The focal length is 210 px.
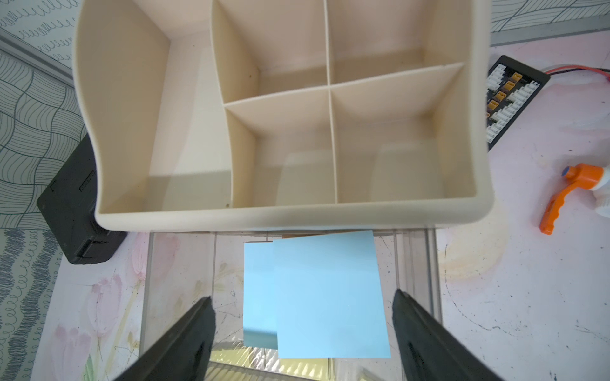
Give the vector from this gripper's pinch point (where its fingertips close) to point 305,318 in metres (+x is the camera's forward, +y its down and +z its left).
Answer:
(0.058, 0.037, -0.002)

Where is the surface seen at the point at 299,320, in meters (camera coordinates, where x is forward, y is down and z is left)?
(0.154, 0.090, 0.002)

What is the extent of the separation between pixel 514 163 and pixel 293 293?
35.1 cm

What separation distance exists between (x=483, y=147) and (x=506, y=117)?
12.58 inches

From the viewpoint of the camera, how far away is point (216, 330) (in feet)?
1.156

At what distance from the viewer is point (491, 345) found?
0.869ft

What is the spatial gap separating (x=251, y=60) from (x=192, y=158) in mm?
71

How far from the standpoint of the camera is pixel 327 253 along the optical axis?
0.158 metres

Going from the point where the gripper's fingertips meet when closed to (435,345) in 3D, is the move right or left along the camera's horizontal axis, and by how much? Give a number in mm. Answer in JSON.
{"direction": "right", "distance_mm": 42}

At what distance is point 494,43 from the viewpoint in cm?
34.8

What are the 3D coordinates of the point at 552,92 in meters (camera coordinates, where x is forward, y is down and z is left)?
(0.307, -0.126, -0.361)

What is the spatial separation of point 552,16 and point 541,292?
15.11 inches

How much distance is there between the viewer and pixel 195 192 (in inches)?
5.49

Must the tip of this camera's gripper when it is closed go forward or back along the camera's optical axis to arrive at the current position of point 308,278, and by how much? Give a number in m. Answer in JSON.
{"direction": "forward", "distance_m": 0.063}

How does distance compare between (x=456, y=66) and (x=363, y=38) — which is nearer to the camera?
(x=456, y=66)

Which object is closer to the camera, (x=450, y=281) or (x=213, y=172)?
(x=213, y=172)

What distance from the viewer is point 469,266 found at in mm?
287

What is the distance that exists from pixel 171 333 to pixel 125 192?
104 millimetres

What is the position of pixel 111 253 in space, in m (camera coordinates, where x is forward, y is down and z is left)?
(0.427, 0.125, 0.381)

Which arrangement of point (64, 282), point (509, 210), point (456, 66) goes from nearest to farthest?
point (456, 66) → point (509, 210) → point (64, 282)

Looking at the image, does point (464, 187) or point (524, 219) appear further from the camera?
point (524, 219)

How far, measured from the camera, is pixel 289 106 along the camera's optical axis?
0.105 m

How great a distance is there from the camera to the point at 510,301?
26.9 centimetres

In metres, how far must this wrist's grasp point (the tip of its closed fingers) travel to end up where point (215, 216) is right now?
0.058

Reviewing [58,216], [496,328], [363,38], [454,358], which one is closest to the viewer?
[454,358]

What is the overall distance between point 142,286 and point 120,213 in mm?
381

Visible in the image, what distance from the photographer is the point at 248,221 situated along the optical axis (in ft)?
0.343
